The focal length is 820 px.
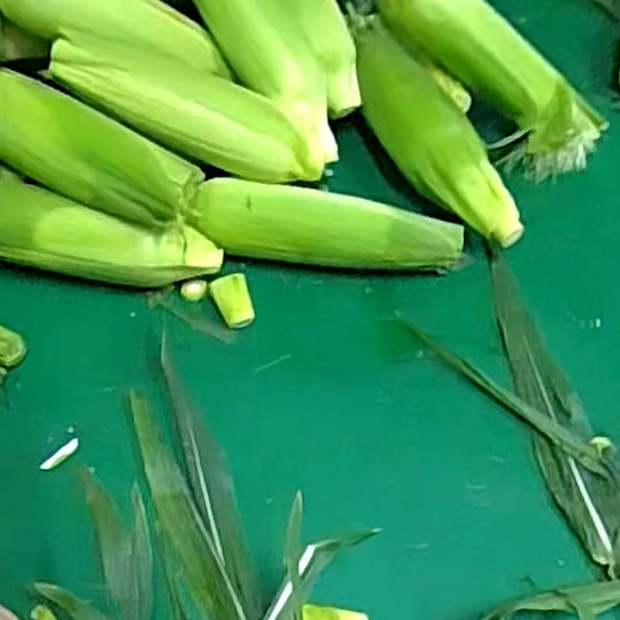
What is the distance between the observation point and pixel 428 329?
2.052 feet

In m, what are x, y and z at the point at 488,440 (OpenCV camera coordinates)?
(0.125, 0.093, 0.573)

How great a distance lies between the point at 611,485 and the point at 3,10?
0.53m

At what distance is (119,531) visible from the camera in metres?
0.51

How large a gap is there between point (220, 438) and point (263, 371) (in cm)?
6.2

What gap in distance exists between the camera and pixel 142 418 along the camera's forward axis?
1.832 ft

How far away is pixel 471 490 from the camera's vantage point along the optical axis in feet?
1.82

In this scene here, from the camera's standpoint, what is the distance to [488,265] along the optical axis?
25.67 inches

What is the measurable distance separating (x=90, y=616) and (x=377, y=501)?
0.20m

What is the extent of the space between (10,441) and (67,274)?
14.2 cm

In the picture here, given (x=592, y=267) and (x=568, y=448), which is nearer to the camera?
(x=568, y=448)

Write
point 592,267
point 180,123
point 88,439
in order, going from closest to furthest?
1. point 88,439
2. point 180,123
3. point 592,267

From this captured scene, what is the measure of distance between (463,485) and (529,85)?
1.125 feet

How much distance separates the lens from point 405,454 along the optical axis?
0.57m

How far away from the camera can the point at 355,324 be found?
2.043 ft

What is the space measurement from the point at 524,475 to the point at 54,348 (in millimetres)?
345

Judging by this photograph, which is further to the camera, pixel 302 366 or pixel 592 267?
pixel 592 267

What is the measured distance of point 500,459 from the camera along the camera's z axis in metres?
0.57

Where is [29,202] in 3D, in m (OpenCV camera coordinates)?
(-0.200, -0.074, 0.594)

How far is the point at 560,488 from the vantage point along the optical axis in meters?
0.55

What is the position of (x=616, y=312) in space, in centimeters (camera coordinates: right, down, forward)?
(23.6, 0.5, 65.1)

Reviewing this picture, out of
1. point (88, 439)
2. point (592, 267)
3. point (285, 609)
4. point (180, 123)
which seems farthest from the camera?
point (592, 267)
